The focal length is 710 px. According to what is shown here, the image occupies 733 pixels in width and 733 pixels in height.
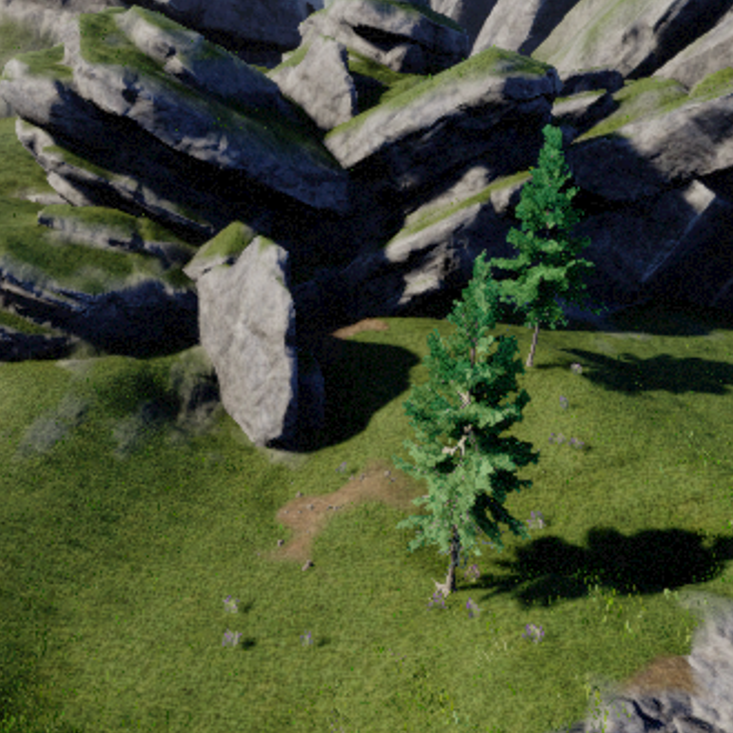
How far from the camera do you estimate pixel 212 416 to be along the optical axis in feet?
111

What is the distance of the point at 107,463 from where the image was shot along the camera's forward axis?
29649 mm

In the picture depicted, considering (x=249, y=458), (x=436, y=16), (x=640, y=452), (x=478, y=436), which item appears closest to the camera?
(x=478, y=436)

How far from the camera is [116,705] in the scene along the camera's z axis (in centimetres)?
2099

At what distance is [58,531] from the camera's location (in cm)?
2668

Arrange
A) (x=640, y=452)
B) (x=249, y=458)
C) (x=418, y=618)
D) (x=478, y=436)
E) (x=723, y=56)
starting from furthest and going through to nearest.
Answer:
(x=723, y=56) → (x=249, y=458) → (x=640, y=452) → (x=418, y=618) → (x=478, y=436)

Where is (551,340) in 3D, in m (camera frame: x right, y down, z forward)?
(9.43, -1.42, 36.36)

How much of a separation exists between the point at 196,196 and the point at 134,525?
18.2m

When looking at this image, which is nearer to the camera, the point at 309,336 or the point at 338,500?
the point at 338,500

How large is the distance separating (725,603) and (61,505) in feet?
74.9

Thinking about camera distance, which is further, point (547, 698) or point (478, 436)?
point (478, 436)

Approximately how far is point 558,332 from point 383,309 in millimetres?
9395

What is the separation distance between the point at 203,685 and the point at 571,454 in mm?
15598

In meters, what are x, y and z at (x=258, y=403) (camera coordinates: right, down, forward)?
(-4.88, 1.54, 32.14)

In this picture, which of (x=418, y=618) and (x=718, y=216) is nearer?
(x=418, y=618)

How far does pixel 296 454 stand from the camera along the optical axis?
3181cm

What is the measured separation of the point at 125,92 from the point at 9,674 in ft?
82.2

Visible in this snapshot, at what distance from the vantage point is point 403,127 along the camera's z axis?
34.8 meters

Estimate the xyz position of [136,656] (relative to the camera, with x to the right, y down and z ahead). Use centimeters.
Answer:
(-722, 898, 2280)

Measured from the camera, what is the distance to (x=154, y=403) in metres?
33.0

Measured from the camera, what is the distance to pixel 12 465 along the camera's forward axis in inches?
1114

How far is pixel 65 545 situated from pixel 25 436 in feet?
18.7

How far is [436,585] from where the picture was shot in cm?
2348
